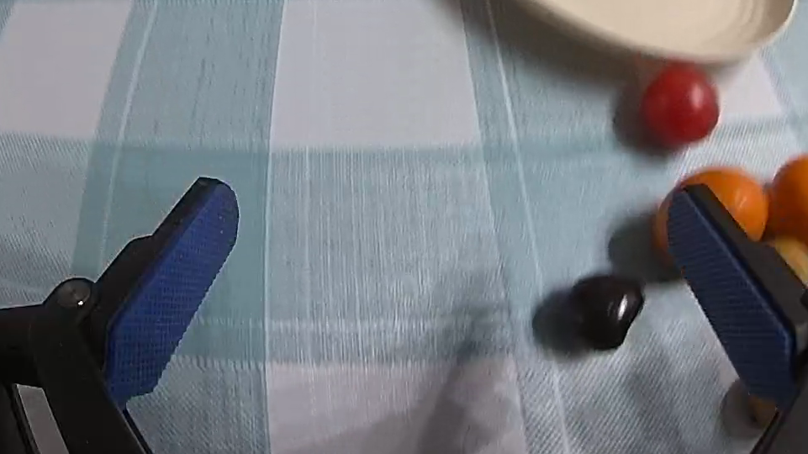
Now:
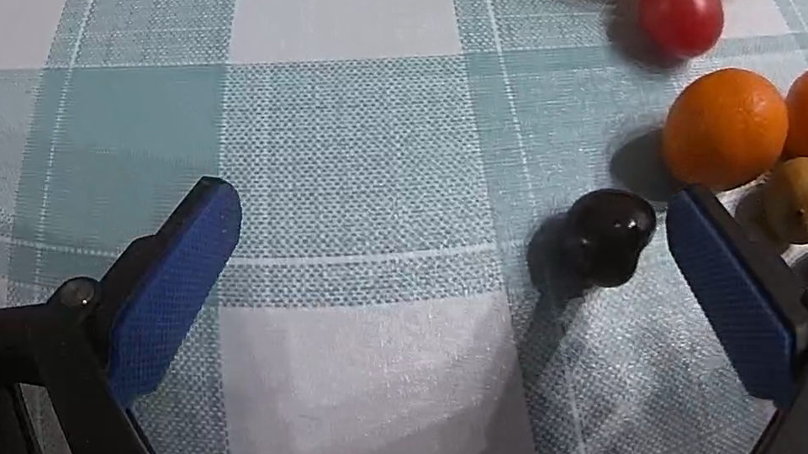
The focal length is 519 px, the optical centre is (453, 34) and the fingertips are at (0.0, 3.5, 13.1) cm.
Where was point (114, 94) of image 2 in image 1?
[164, 171]
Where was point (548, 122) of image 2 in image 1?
[556, 207]
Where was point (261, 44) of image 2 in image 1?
[298, 128]
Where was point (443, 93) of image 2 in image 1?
[463, 179]
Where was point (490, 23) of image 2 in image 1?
[506, 113]
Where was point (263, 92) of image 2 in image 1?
[303, 175]
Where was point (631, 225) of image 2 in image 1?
[622, 305]
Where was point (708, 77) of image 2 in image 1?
[698, 173]
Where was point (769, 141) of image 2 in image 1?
[748, 232]
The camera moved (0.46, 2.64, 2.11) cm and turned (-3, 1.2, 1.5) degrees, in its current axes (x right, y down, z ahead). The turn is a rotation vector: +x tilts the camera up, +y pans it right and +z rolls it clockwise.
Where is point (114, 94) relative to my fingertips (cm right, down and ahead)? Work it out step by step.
In image 1: (164, 171)
Lens distortion: too large to triangulate
Depth: about 16.1 cm
Right of the camera: about -12.5 cm
Down from the camera: about 2.2 cm
Offset = (right, down, depth) - fingertips = (-12.5, 2.2, 16.1) - (0.0, 3.5, 13.1) = (-12.5, -1.3, 3.0) cm
Between the fingers? no
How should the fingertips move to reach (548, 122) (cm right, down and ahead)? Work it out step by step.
In image 1: (556, 207)
Lens distortion: too large to triangulate
Depth: about 17.6 cm
Right of the camera = (x - centre x) * depth / focal length = (548 - 453) * 17.6 / 519 = 3.2 cm
Down from the camera = (y - centre y) * depth / focal length = (122 - 34) * 17.6 / 519 = 3.0 cm
Offset = (right, down, depth) - fingertips = (3.2, 3.0, 17.6) - (0.0, 3.5, 13.1) = (3.2, -0.5, 4.5) cm
Between the fingers? no
